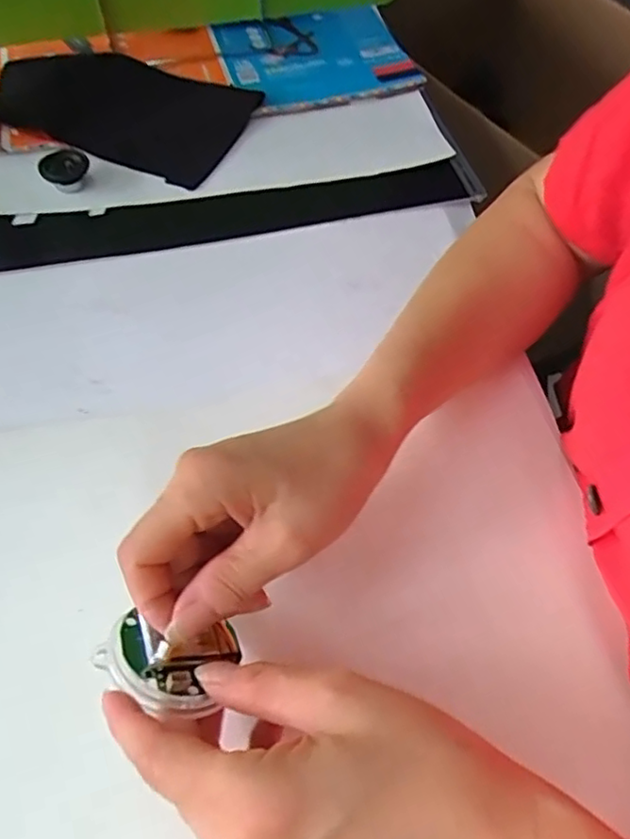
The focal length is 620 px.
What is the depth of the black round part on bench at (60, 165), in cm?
47.5
